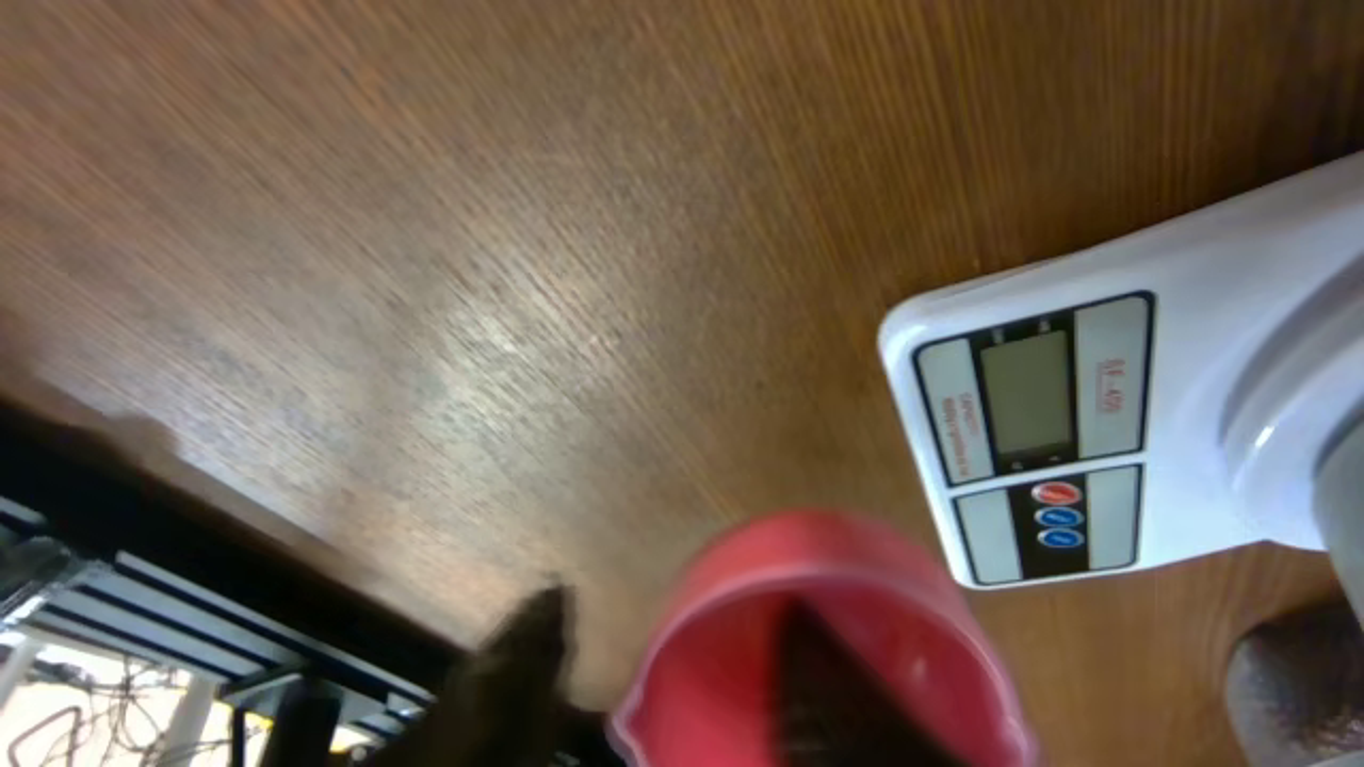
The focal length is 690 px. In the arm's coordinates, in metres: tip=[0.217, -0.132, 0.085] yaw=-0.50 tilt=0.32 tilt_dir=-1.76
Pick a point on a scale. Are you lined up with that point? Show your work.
Scale: at (1130, 376)
Spot straight below the gripper: (638, 241)
Offset right in the picture ≈ 0.126 m
Offset up in the picture ≈ -0.031 m
Picture right, in the arm's axes = (cos(yaw), sin(yaw)) = (cos(-0.50), sin(-0.50)) = (0.878, -0.479)
Picture up, in the arm's axes = (-sin(yaw), cos(yaw)) = (0.479, 0.878)
Move = offset right × picture right + offset up × picture up = 0.126 × (0.878, -0.479) + (-0.031) × (0.479, 0.878) = (0.096, -0.088) m
Target = tip + move = (0.217, -0.132) + (0.096, -0.088) = (0.313, -0.220) m
Distance to move = √(0.096² + (-0.088)²) = 0.130 m
Lined up (within 0.02 m)? 0.130 ≥ 0.02, so no
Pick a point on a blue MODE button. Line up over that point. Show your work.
Blue MODE button: at (1058, 540)
Spot straight below the gripper: (638, 241)
Offset right in the picture ≈ 0.142 m
Offset up in the picture ≈ -0.115 m
Picture right, in the arm's axes = (cos(yaw), sin(yaw)) = (cos(-0.50), sin(-0.50)) = (0.878, -0.479)
Picture up, in the arm's axes = (-sin(yaw), cos(yaw)) = (0.479, 0.878)
Move = offset right × picture right + offset up × picture up = 0.142 × (0.878, -0.479) + (-0.115) × (0.479, 0.878) = (0.070, -0.169) m
Target = tip + move = (0.217, -0.132) + (0.070, -0.169) = (0.287, -0.301) m
Distance to move = √(0.070² + (-0.169)²) = 0.183 m
Lined up before the move (within 0.02 m)? 0.183 ≥ 0.02, so no
